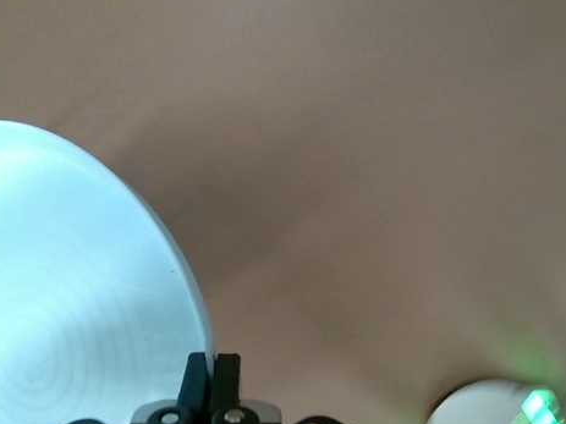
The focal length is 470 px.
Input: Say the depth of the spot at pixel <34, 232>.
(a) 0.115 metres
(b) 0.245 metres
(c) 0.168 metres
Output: (c) 0.168 metres
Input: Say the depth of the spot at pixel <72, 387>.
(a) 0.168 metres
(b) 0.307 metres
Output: (a) 0.168 metres
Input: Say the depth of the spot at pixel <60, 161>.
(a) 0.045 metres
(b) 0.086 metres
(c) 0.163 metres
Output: (c) 0.163 metres
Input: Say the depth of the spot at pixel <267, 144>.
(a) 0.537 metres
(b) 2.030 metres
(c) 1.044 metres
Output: (a) 0.537 metres
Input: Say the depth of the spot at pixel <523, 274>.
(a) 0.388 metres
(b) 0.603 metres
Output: (b) 0.603 metres
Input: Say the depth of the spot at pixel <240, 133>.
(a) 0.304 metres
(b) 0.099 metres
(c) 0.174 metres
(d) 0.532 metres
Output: (d) 0.532 metres
